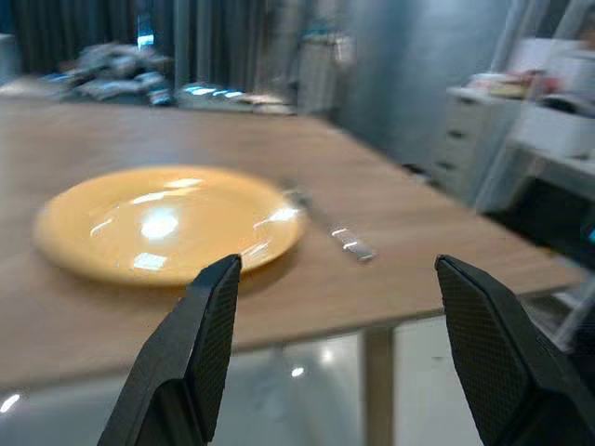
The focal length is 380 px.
pixel (70, 219) distance from lens (meters) = 0.318
pixel (537, 337) distance from lens (meters) = 0.069
pixel (28, 381) distance from lens (meters) = 0.199
pixel (342, 262) distance from lens (meters) = 0.347
pixel (240, 238) distance from lens (meters) = 0.343
pixel (27, 291) distance from lens (meters) = 0.255
